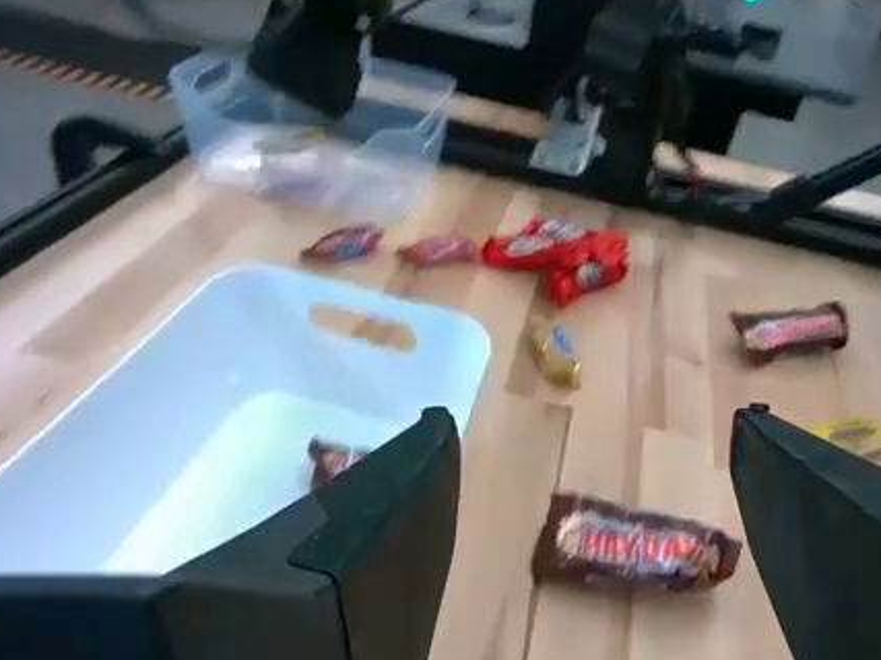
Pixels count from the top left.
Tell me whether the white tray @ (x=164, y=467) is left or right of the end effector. left
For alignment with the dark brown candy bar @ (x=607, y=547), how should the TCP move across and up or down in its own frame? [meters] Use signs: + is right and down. (0.021, 0.145)
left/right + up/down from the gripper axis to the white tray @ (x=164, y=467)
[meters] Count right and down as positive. (-0.183, 0.113)
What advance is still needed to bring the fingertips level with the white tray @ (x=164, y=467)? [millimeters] 167
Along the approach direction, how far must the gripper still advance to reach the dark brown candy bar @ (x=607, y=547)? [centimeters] 15.3
